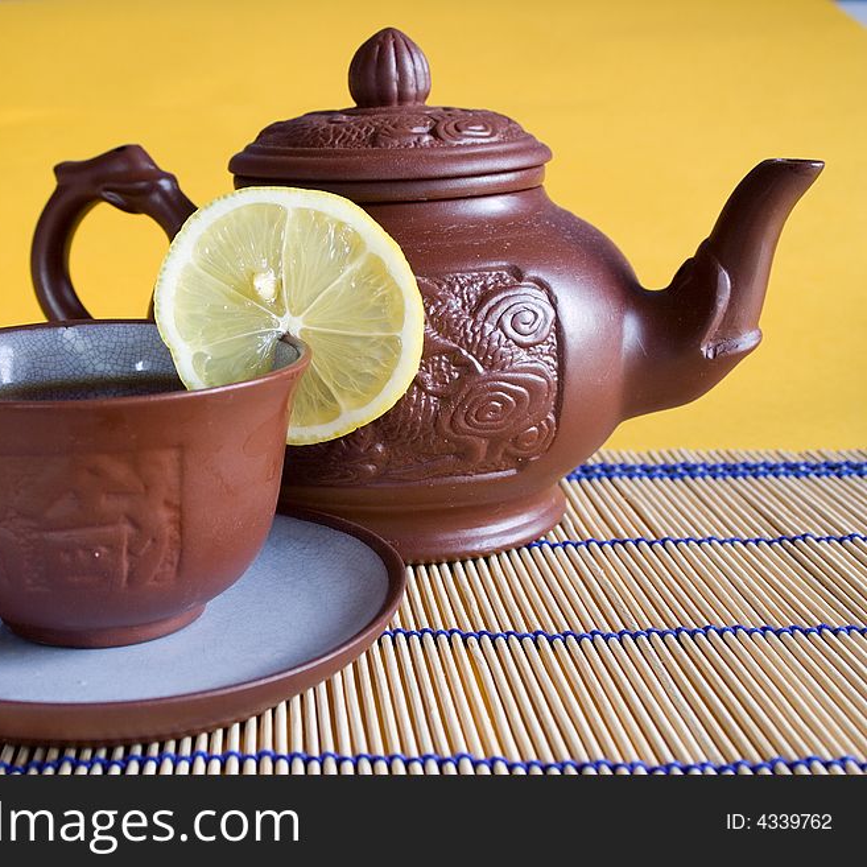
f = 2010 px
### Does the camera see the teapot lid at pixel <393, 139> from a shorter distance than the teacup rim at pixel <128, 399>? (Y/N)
N.

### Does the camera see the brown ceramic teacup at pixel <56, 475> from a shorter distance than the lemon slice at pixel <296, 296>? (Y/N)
Y.

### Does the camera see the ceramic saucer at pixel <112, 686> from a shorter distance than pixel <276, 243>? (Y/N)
Y.

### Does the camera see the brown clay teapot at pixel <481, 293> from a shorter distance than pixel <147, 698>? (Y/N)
N.

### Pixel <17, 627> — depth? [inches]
16.5 in.

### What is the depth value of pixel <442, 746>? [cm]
40.4 cm.

